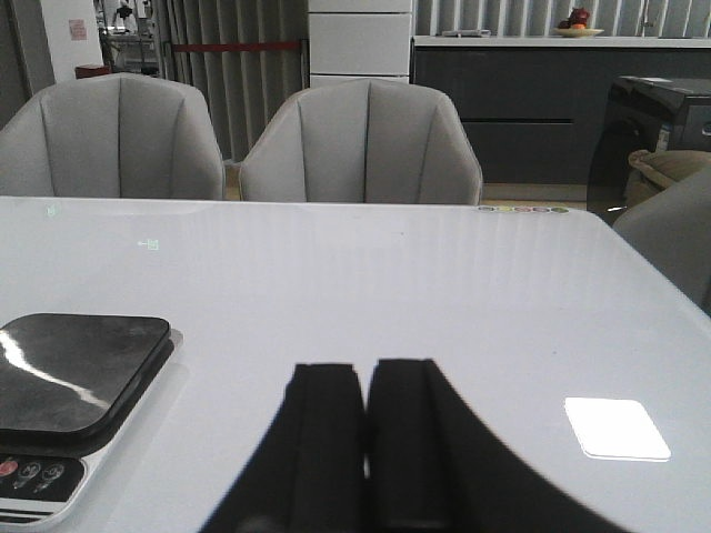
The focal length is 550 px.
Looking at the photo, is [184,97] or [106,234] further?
[184,97]

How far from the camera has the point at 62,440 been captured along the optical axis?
0.334 metres

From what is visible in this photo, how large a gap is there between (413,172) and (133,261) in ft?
2.032

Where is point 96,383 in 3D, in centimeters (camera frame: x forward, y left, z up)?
(37.5, 17.4, -8.9)

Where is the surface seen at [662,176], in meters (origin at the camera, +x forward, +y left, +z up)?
(1.444, -0.812, 0.203)

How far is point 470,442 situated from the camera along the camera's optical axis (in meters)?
0.087

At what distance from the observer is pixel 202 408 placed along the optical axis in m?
0.408

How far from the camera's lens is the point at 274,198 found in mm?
1110

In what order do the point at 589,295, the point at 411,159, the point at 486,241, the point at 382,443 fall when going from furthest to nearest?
1. the point at 411,159
2. the point at 486,241
3. the point at 589,295
4. the point at 382,443

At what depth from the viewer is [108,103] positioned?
116.9cm

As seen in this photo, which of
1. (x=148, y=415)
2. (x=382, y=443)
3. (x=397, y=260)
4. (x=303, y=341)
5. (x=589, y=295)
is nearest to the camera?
(x=382, y=443)

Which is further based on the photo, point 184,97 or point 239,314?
point 184,97

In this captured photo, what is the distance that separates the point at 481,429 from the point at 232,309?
0.484m

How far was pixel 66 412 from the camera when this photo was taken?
0.348 m

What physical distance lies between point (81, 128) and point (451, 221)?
82.4cm

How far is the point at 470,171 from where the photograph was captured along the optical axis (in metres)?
1.008

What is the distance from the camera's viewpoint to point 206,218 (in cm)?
81.2

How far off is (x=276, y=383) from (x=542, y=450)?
0.203 metres

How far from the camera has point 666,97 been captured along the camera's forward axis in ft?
5.368

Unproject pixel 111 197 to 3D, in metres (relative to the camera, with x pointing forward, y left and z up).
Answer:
(1.188, 0.519, 0.122)

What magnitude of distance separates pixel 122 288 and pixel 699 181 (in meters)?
0.724

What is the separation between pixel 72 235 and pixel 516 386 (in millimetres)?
608

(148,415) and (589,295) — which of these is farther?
(589,295)
